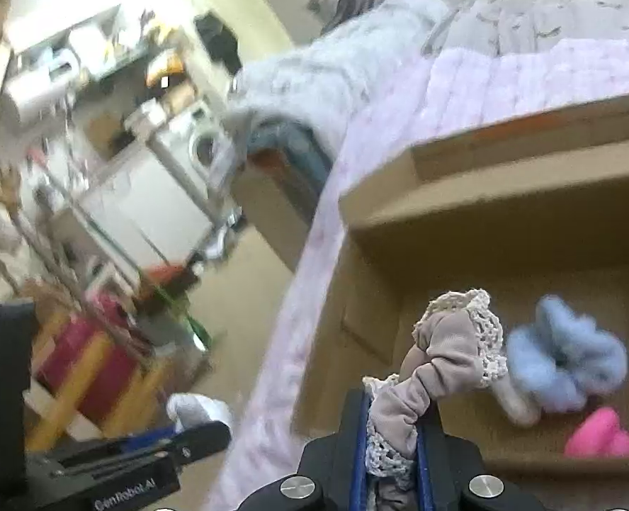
depth reading for the spot at x=182, y=341 - 1.76 m
depth separation the blue fluffy scrunchie seen at x=572, y=361 to the spot at x=197, y=376 - 1.40 m
the spot at x=227, y=334 or the spot at x=190, y=23 in front - the spot at x=227, y=334
the spot at x=408, y=333 range from camera - 0.39 m
